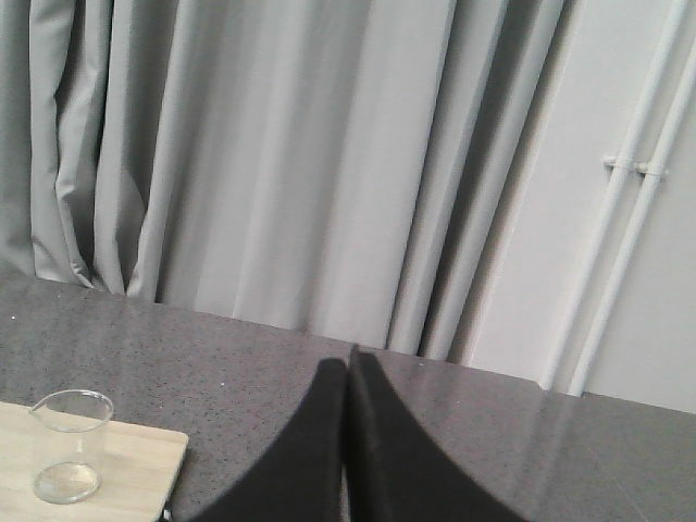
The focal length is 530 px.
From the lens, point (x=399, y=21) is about 27.4 inches away.
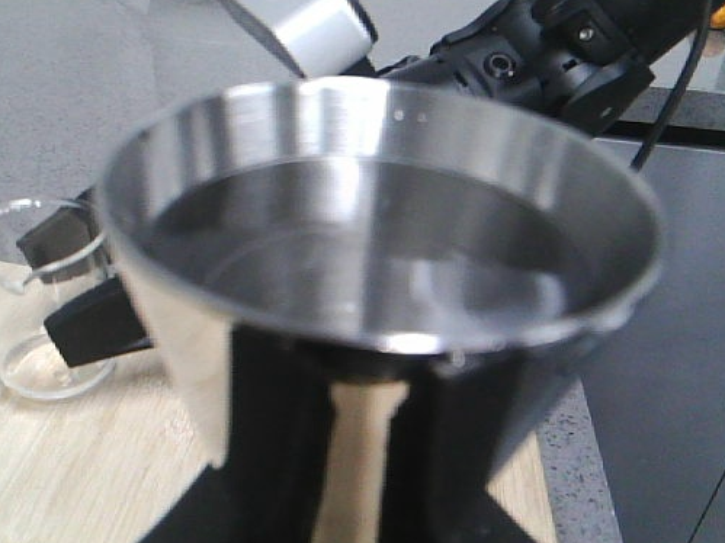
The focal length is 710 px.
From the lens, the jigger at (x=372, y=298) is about 4.5 inches away.
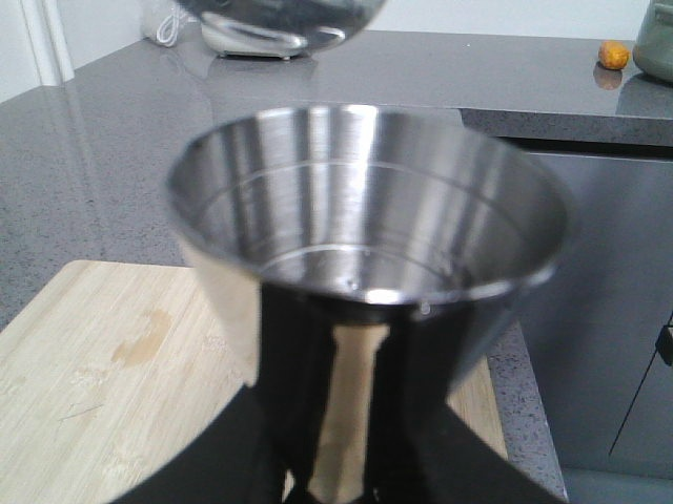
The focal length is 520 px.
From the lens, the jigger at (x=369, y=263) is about 5.1 inches away.
